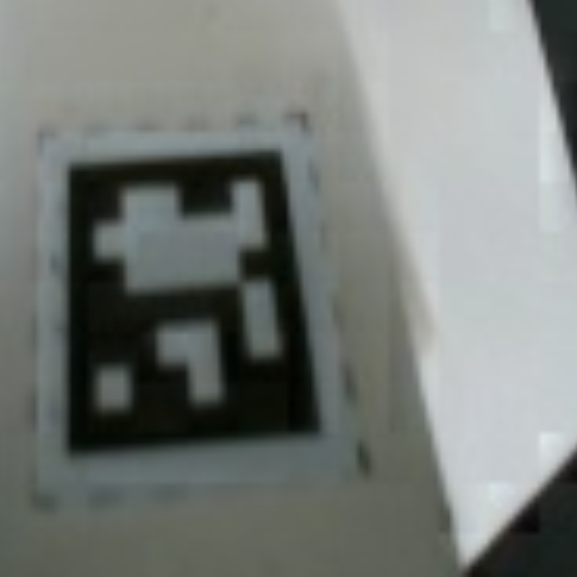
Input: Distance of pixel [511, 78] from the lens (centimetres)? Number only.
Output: 12.7
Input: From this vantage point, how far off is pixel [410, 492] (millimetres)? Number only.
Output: 74
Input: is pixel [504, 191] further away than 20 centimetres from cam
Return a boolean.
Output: False
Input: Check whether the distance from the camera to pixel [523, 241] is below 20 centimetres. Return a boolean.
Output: True
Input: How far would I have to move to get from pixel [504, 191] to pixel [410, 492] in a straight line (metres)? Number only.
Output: 0.061
